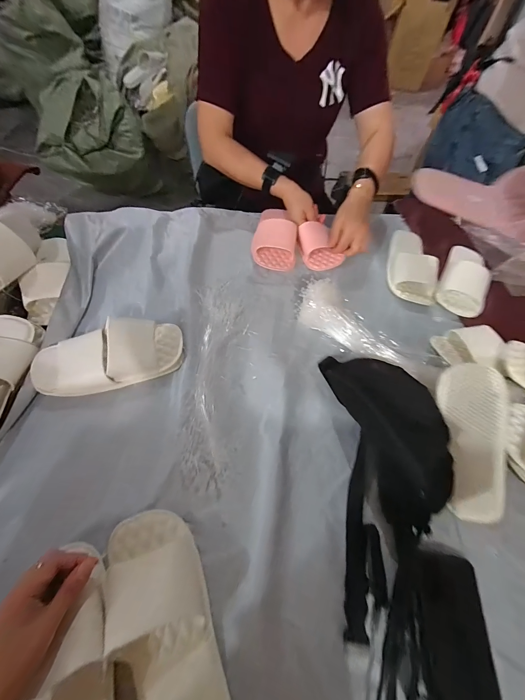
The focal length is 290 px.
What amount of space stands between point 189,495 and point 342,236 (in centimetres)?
57.5

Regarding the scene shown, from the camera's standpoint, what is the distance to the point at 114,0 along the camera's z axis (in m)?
1.62

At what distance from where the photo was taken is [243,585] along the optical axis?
0.37 metres

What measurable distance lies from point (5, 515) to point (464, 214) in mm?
708

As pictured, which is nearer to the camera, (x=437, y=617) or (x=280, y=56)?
(x=437, y=617)

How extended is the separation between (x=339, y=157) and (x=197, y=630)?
2.46 metres

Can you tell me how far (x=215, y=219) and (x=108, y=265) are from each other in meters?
0.27

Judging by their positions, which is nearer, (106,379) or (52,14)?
(106,379)

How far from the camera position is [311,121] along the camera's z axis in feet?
2.37

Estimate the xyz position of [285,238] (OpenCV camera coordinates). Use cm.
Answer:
(5.4, -26.0, 68.0)

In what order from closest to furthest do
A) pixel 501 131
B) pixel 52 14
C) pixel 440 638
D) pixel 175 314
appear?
pixel 440 638, pixel 175 314, pixel 501 131, pixel 52 14

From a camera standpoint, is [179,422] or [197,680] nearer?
[197,680]

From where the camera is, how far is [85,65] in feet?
5.32

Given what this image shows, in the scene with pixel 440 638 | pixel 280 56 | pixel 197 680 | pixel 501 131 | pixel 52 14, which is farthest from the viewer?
pixel 52 14

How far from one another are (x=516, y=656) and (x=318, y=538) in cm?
25.9

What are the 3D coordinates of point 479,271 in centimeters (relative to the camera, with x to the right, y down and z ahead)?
(47.0, -17.1, 63.6)

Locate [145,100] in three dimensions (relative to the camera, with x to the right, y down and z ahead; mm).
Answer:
(-577, -1236, 1449)

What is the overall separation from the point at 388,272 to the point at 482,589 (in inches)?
22.87

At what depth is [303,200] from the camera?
2.185ft

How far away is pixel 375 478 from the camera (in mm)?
446

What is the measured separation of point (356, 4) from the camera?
24.53 inches

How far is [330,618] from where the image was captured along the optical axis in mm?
361

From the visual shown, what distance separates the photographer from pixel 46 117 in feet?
4.33
